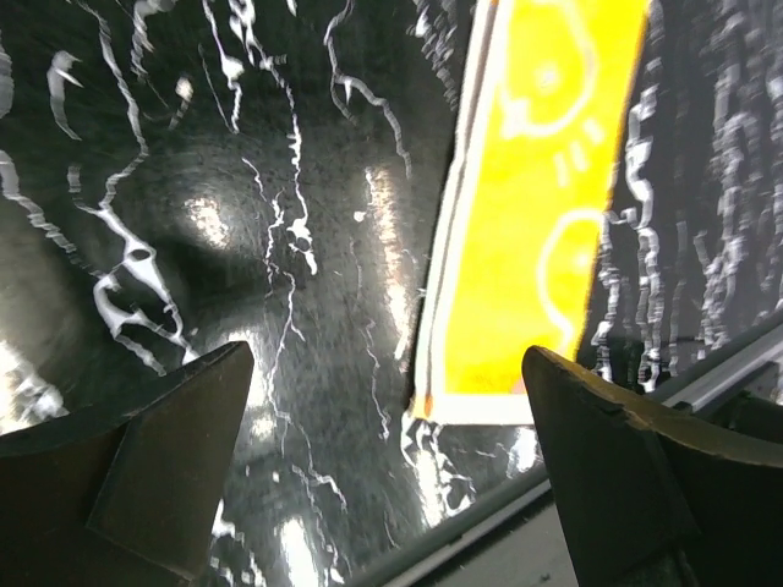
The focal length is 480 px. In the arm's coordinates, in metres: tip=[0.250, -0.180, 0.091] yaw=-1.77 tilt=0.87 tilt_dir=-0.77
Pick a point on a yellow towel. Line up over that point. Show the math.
Yellow towel: at (551, 70)
Going straight down, the gripper lands at: (289, 313)
Error right in the image ≈ 0.154 m
Error up in the image ≈ 0.129 m
Image right, in the arm's axes = (cos(yaw), sin(yaw)) = (cos(-1.77), sin(-1.77)) = (-0.198, -0.980)
Image up, in the arm's axes = (-sin(yaw), cos(yaw)) = (0.980, -0.198)
Move = error right × image right + error up × image up = 0.154 × (-0.198, -0.980) + 0.129 × (0.980, -0.198) = (0.096, -0.176) m
New position = tip + move = (0.250, -0.180) + (0.096, -0.176) = (0.346, -0.356) m
Length of the move = √(0.096² + (-0.176)²) = 0.200 m
Lined up already (within 0.02 m)? 0.200 ≥ 0.02, so no
